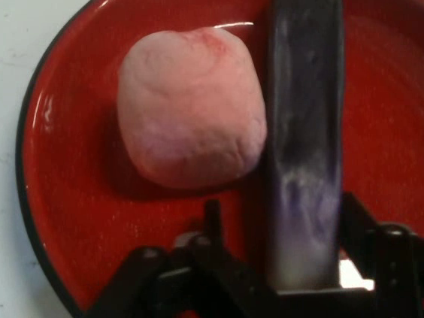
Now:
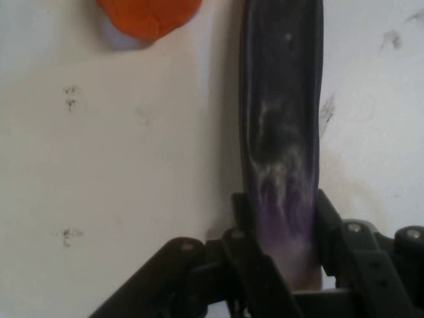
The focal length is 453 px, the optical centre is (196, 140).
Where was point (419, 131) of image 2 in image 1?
out of view
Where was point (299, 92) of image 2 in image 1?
moved
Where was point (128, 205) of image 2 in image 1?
out of view
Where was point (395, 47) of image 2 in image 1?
out of view
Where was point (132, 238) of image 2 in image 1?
out of view
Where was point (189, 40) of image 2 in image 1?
out of view
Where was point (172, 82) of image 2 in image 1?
out of view
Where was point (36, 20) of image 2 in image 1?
out of view
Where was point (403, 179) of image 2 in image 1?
out of view
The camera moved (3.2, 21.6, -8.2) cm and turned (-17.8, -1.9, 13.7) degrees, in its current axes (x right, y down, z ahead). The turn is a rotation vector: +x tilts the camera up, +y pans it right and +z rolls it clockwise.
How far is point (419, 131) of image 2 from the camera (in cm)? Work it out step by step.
In image 1: out of view, so can't triangulate
Estimated depth ≈ 23.8 cm
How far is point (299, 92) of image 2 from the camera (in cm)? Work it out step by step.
In image 1: it moved, so can't triangulate
Estimated depth ≈ 18.5 cm
